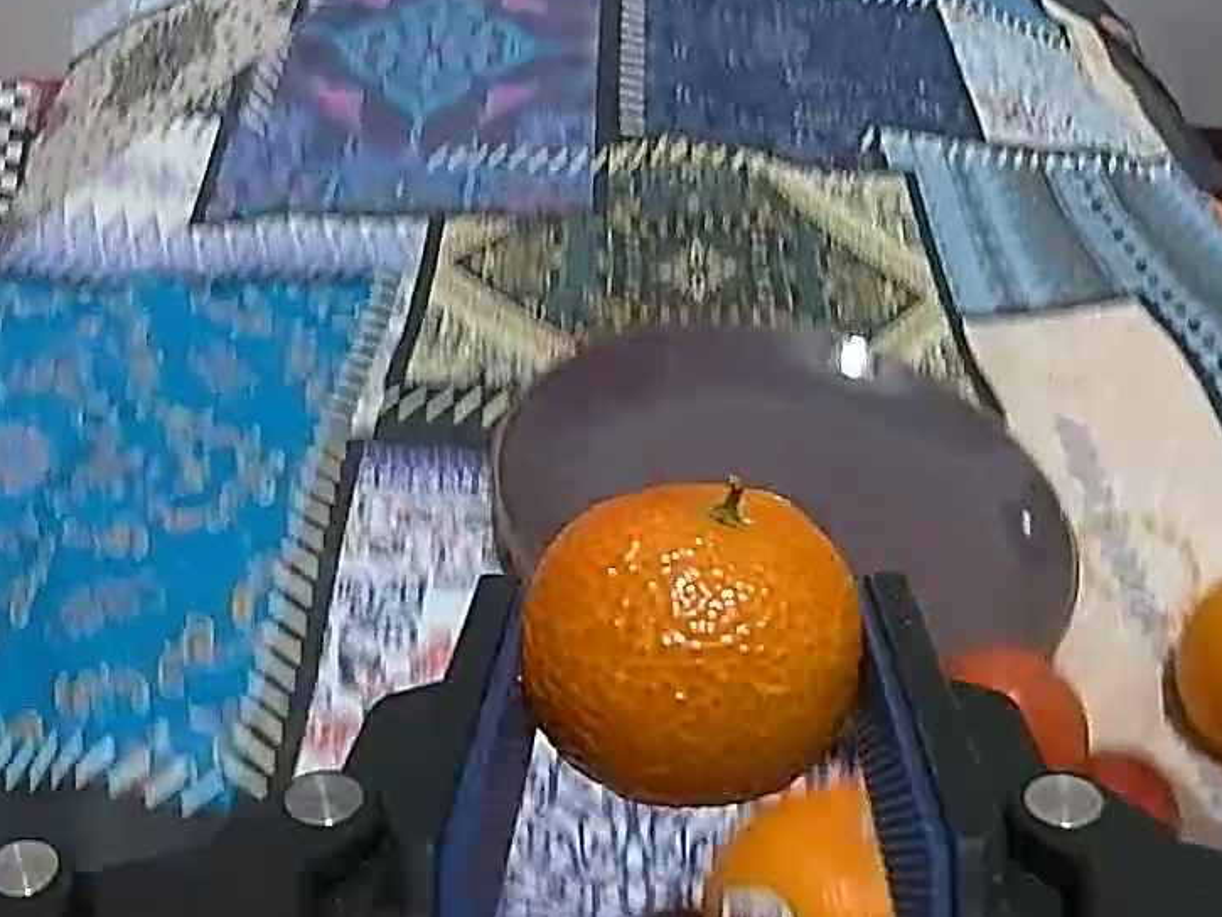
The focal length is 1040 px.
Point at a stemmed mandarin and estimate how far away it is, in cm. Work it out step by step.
Position in the image: (693, 639)
Edges: (522, 652), (861, 637)
Apparent size = sqrt((861 - 522)**2 + (652 - 637)**2) = 339 px
Actual size ~ 3.5 cm
Distance = focal length * actual size / apparent size = 1040 * 3.5 / 339 = 10.7 cm
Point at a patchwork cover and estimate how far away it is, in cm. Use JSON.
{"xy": [107, 467], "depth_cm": 31.8}
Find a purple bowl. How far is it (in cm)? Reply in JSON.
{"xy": [777, 434], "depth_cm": 37.2}
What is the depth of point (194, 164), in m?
0.474
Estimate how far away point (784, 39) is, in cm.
60.0
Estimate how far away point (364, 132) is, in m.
0.507
